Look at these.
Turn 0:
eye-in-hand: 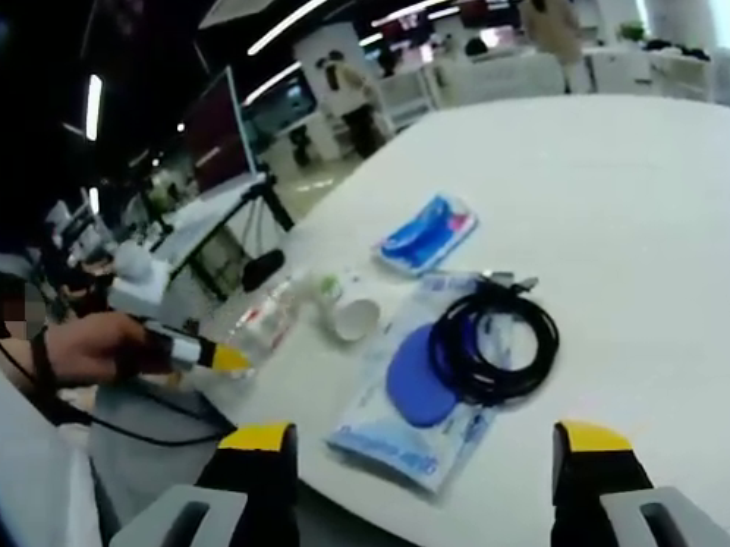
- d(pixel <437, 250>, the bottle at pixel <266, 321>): 23.4cm
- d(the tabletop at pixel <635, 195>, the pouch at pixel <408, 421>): 41.0cm
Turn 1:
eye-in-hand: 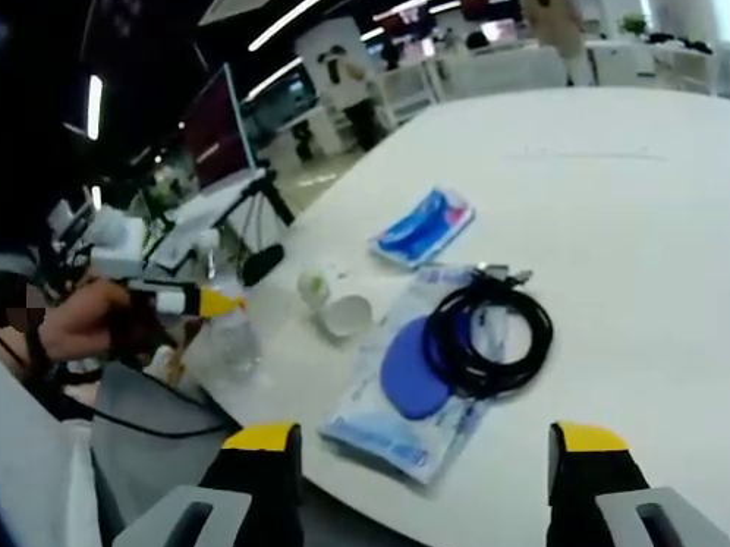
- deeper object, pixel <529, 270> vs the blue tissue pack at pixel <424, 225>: the blue tissue pack at pixel <424, 225>
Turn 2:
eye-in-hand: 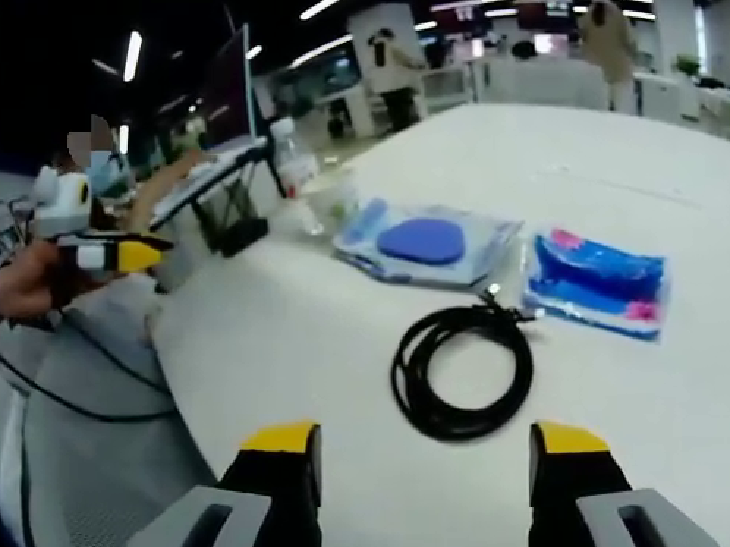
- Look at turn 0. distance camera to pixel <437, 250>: 38.6cm
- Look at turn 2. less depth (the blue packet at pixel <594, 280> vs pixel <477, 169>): the blue packet at pixel <594, 280>
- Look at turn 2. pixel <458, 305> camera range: 26.4cm
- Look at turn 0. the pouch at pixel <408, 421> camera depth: 22.7cm
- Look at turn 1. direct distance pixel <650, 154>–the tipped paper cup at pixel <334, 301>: 54.1cm
